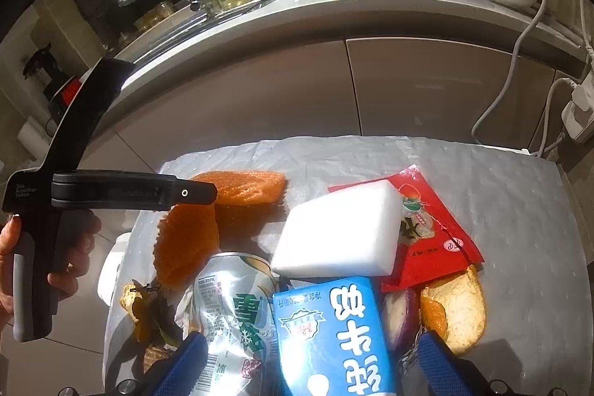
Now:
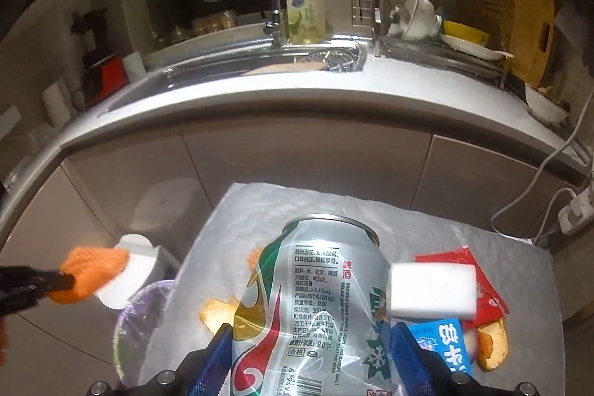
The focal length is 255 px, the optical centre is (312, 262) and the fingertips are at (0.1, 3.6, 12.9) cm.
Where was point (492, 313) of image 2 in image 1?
[451, 260]
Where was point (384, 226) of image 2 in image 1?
[298, 162]
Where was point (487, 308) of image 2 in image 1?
[440, 255]
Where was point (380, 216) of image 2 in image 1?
[295, 153]
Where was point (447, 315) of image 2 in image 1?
[349, 273]
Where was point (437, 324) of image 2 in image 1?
[330, 287]
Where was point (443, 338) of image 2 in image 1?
[337, 309]
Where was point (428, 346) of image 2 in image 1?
[310, 323]
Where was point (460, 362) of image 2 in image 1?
[367, 350]
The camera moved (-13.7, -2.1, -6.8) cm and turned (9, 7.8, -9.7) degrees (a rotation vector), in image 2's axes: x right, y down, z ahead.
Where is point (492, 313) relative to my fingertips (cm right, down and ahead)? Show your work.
In image 1: (451, 260)
Lens distortion: too large to triangulate
Estimated depth ≈ 24.0 cm
Right of the camera ≈ 21.1 cm
Down from the camera ≈ 6.1 cm
From the fingertips = (right, down, depth) - fingertips = (21.1, 6.1, 24.0) - (0.1, 3.6, 12.9) = (21.0, 2.5, 11.1) cm
Between the fingers? no
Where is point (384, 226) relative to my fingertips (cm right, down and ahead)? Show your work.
In image 1: (298, 162)
Lens distortion: small
With the camera's turn undone = (298, 162) rotated by (-9, -7.8, 9.7) degrees = (278, 201)
Disparity in x = 278 - 384 = -106 px
Pixels from centre = 278 - 312 = -34 px
Depth = (focal length · move right - pixels from centre · move ahead) / disparity = (255 · (-13.7) - (-34) · (-6.8)) / (-106) = (-3493.5 - 231.2) / (-106) = -3724.7 / (-106) = 35.1 cm
Right of the camera ≈ 10.4 cm
Down from the camera ≈ -5.1 cm
From the fingertips = (right, down, depth) - fingertips = (10.4, -5.1, 35.1) - (0.1, 3.6, 12.9) = (10.3, -8.7, 22.2) cm
Between the fingers? no
